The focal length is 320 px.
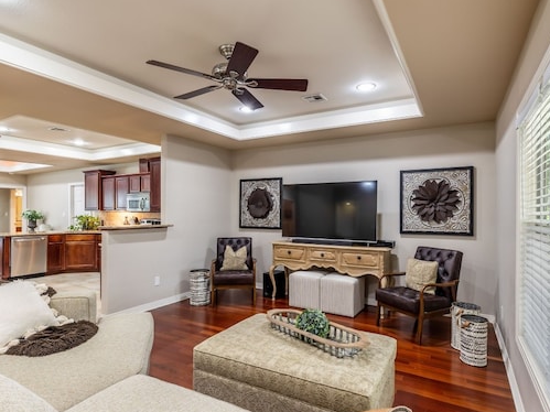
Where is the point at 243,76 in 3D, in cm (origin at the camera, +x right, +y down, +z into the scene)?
(-26, -105, 266)

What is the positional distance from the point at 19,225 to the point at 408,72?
11664 mm

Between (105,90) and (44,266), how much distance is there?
5094mm

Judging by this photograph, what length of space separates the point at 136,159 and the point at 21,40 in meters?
4.62

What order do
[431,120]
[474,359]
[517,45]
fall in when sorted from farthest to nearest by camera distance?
1. [431,120]
2. [474,359]
3. [517,45]

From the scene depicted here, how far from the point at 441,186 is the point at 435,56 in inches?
85.4

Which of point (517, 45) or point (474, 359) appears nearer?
point (517, 45)

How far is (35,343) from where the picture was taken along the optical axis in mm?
1928

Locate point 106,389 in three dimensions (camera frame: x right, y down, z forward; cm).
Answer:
(-80, 88, 155)

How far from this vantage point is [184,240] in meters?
4.88

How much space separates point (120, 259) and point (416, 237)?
3771 mm

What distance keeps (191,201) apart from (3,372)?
11.3ft

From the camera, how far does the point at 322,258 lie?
4.37m

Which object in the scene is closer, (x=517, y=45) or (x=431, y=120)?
(x=517, y=45)

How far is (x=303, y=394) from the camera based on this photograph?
1700 mm

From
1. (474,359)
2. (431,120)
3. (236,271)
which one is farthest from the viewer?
(236,271)

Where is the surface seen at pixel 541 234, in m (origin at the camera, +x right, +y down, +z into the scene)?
(1.42, 0.15, 1.69)

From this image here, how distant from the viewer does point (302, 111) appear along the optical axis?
4.28 m

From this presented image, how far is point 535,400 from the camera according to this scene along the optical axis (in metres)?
1.61

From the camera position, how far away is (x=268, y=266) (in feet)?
17.7

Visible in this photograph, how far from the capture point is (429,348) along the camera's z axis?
301 cm

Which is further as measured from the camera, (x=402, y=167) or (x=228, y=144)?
(x=228, y=144)

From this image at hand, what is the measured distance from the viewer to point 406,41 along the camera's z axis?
2062 mm
